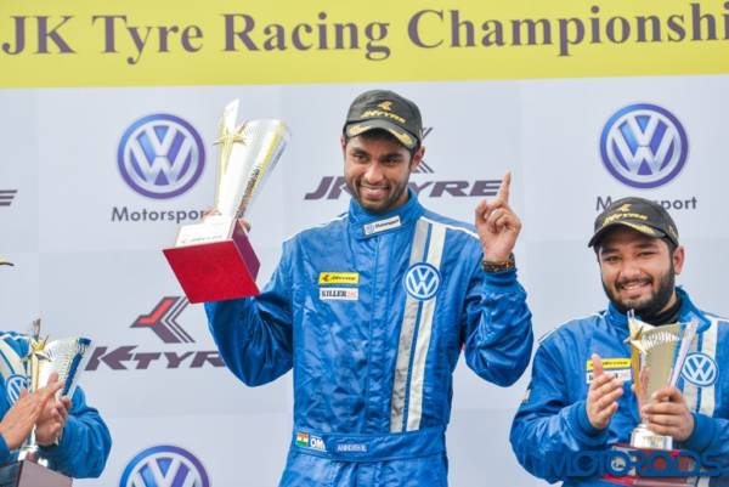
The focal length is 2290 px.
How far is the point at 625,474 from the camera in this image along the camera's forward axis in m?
6.09

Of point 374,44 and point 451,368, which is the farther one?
point 374,44

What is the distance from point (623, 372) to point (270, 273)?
6.03ft

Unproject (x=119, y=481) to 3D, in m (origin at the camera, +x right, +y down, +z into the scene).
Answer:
(-0.82, 0.79, 7.63)

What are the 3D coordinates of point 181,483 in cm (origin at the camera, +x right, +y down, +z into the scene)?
(-61, 80, 764)

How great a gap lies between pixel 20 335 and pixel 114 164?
911mm

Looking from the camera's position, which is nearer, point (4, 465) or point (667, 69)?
point (4, 465)

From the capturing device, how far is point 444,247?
632 cm

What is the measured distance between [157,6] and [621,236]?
6.97 ft

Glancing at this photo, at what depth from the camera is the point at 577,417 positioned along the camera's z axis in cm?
587

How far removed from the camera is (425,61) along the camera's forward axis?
25.3 ft

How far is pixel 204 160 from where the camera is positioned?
305 inches

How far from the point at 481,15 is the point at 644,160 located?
29.0 inches

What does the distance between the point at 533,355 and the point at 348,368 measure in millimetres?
1263

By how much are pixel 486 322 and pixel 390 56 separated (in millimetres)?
2027

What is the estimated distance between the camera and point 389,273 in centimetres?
624

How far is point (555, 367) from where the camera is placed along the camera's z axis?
20.9 ft

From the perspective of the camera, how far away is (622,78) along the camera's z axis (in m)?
7.74

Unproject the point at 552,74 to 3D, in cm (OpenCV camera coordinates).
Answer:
(63, -57, 774)

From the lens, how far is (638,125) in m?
7.72

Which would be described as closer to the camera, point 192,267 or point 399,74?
point 192,267
